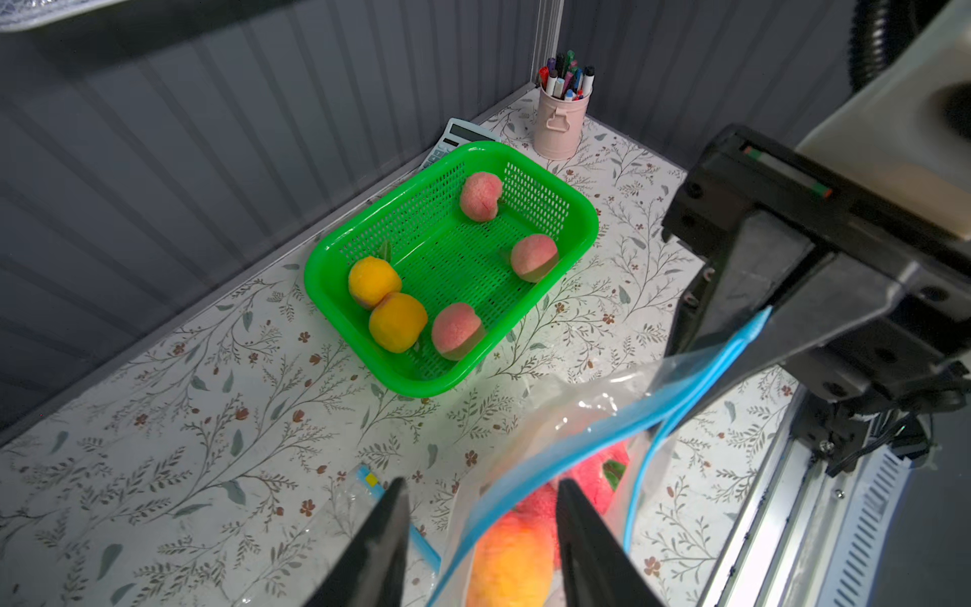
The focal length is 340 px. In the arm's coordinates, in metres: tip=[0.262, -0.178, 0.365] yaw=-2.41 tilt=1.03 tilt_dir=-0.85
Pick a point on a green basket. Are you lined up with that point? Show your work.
Green basket: pixel (315, 273)
Going straight down, the gripper lands at: (482, 521)
Offset right in the picture ≈ -0.213 m
Offset up in the picture ≈ 0.253 m
Picture right, in the arm's axes = (cos(yaw), sin(yaw)) = (cos(-2.41), sin(-2.41)) = (-0.744, -0.668)
Picture up, in the arm's axes = (-sin(yaw), cos(yaw)) = (0.668, -0.744)
Move = offset right × picture right + offset up × picture up = -0.213 × (-0.744, -0.668) + 0.253 × (0.668, -0.744) = (0.327, -0.046) m
Goal = tip + move = (0.262, -0.178) + (0.327, -0.046) = (0.589, -0.224) m
Length of the move = √(0.327² + (-0.046)²) = 0.330 m
Lined up (within 0.02 m)? 0.330 ≥ 0.02, so no
